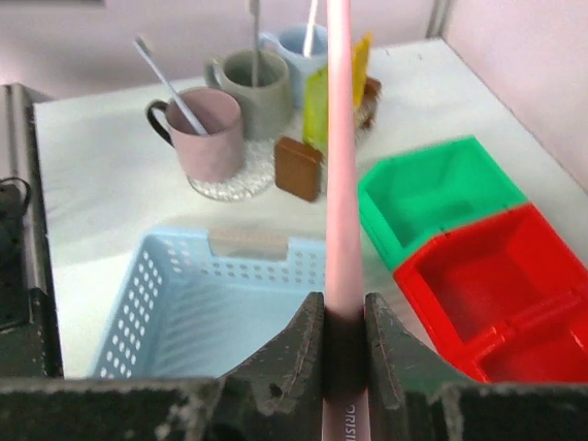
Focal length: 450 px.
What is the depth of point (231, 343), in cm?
46.3
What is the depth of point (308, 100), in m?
0.500
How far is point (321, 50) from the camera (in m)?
0.685
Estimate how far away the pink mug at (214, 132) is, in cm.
53.0
